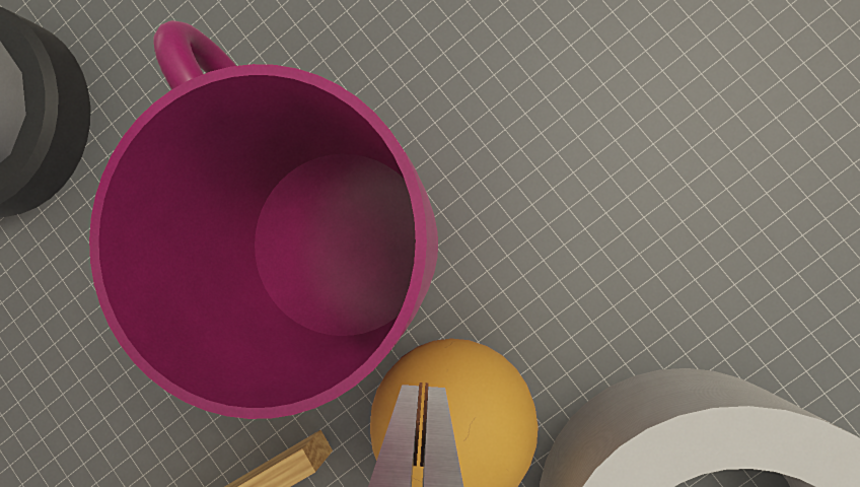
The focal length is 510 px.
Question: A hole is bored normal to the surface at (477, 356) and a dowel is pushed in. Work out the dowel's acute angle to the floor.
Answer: about 20°

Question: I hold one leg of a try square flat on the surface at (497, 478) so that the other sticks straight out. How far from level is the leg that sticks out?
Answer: about 53°

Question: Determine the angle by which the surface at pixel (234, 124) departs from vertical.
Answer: about 4°

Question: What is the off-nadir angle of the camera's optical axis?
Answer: about 7°

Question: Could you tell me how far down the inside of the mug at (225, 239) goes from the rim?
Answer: about 0.08 meters

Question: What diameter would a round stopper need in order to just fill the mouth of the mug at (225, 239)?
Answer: about 0.08 meters

